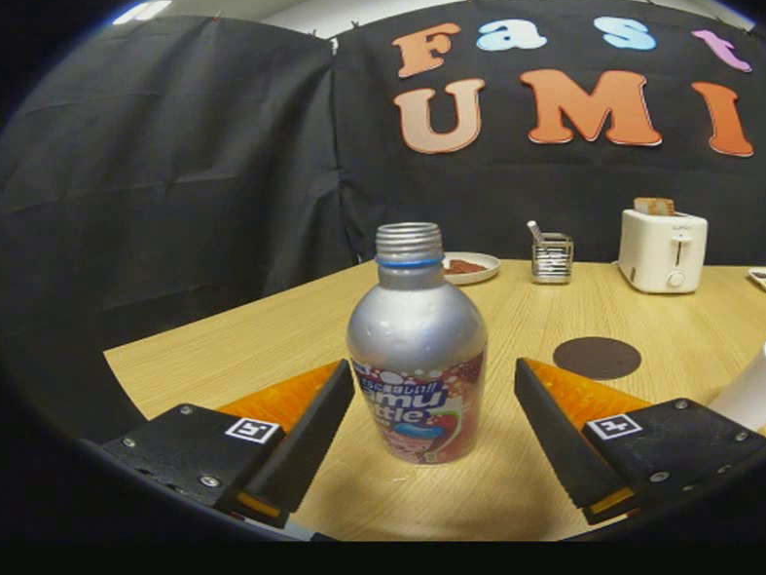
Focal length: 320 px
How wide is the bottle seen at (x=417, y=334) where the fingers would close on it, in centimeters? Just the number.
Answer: 6.9
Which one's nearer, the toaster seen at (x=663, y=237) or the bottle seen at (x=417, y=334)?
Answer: bottle
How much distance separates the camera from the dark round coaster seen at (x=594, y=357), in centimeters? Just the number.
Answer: 30.1
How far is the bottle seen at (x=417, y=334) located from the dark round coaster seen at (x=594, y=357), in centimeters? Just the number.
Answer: 26.6
